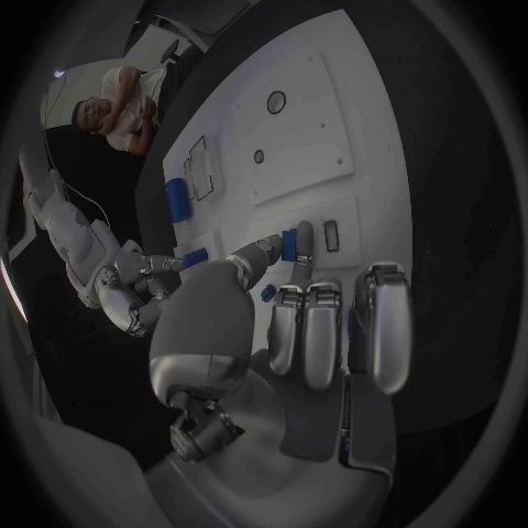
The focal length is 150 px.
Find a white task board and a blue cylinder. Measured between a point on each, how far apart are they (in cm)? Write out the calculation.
White task board: pixel (305, 143), depth ≈ 11.5 cm
Blue cylinder: pixel (176, 189), depth ≈ 20.5 cm
Offset across the image ≈ 17.8 cm
Depth offset = 20.5 − 11.5 = 9.0 cm
Straight-line distance = √(offset across the image² + depth offset²) = √(17.8² + 9.0²) = 19.9 cm
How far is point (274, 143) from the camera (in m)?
0.13
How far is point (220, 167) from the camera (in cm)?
17.7
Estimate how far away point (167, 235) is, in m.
0.31
